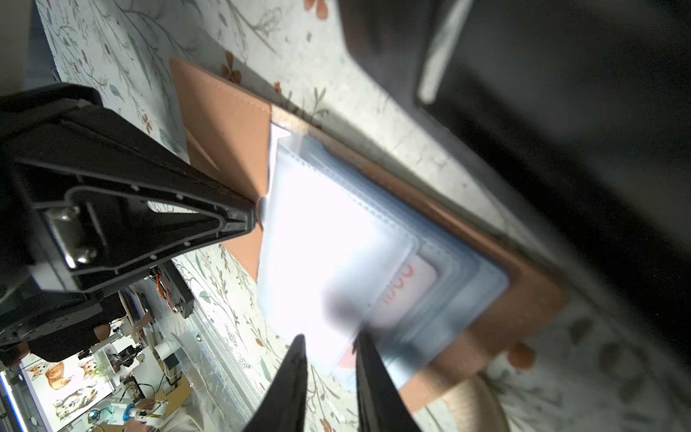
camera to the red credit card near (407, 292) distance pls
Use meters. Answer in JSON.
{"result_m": 0.077}
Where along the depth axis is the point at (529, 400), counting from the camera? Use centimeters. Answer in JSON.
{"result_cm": 7.1}
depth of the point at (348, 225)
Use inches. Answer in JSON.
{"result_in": 3.2}
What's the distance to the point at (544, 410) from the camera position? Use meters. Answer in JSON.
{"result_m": 0.070}
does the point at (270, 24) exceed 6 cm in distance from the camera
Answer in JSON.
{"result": true}
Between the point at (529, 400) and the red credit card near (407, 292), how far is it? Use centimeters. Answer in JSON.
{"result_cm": 4.5}
